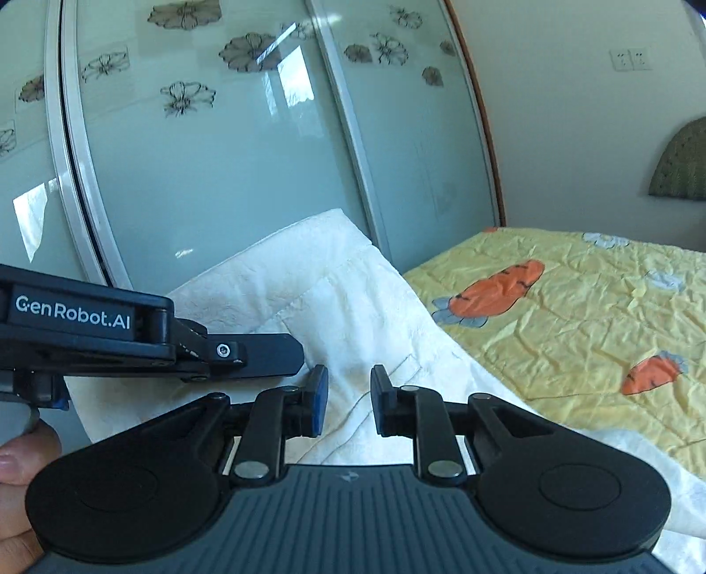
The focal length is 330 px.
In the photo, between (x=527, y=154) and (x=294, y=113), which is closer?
(x=294, y=113)

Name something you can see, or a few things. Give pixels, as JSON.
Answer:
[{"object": "cream white pants", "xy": [353, 309]}]

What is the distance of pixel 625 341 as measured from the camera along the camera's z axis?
26.6 cm

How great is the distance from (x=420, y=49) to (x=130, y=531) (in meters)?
1.446

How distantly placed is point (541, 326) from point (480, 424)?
13.01 inches

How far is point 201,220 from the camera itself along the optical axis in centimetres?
72.3

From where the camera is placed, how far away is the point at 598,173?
988 mm

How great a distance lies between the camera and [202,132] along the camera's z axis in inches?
26.60

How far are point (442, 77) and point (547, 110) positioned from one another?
0.472m

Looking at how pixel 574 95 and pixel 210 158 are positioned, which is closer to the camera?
pixel 210 158

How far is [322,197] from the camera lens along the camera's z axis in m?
0.909

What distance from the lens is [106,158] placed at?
21.44 inches

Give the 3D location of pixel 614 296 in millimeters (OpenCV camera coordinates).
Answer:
(359, -3, 342)

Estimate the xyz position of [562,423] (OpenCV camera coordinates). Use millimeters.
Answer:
(175, 103, 216)

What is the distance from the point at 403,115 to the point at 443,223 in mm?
433

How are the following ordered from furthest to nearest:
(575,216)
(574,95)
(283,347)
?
(575,216) → (574,95) → (283,347)

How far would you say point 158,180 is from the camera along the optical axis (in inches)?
25.13

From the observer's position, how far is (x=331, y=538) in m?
0.041
